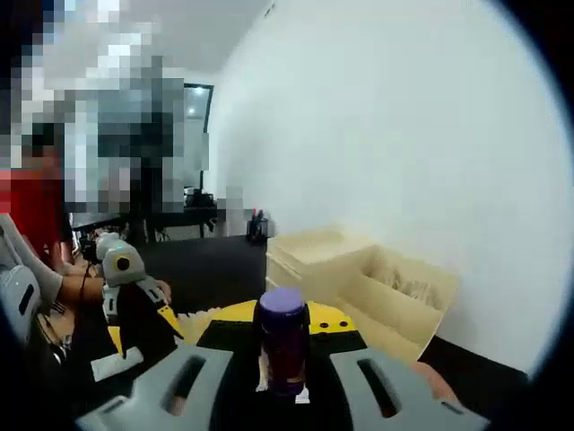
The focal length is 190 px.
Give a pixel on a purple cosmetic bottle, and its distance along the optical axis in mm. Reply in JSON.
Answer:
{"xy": [283, 350], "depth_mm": 95}

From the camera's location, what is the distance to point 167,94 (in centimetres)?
185.9

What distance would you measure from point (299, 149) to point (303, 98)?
201 mm

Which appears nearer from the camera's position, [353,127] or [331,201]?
[353,127]

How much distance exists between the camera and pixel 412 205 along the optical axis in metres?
0.329

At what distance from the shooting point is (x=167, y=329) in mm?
258

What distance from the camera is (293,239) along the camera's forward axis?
0.410 m

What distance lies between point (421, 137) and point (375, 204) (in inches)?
7.51

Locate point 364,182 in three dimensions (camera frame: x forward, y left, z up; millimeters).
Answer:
(430, -193, 78)

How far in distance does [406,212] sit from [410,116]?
0.212m

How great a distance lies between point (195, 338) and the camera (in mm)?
238

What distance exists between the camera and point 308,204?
61.6 cm

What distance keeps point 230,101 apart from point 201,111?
114.6cm

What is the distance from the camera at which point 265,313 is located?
0.097m

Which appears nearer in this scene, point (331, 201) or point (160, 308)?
point (160, 308)

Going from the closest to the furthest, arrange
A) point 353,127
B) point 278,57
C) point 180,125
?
point 353,127, point 278,57, point 180,125

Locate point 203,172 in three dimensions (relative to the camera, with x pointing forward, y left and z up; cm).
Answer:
(238.9, 112.9, 57.5)

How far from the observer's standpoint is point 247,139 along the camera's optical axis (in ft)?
3.402
